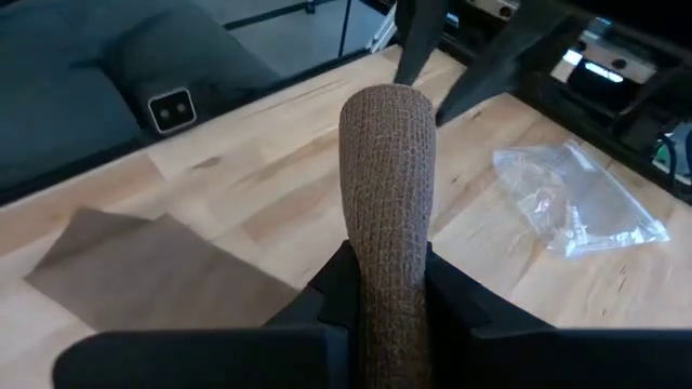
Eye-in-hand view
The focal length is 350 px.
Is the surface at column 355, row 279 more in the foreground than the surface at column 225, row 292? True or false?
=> True
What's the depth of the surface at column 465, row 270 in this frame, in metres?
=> Roughly 0.336 m
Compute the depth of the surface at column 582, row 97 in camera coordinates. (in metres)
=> Roughly 0.490 m
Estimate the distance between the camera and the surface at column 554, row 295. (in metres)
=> Roughly 0.333 m
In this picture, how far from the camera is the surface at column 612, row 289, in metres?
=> Roughly 0.346 m
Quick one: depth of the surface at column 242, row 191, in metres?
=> Roughly 0.357 m
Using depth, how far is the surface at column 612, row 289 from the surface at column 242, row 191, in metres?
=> Roughly 0.384 m
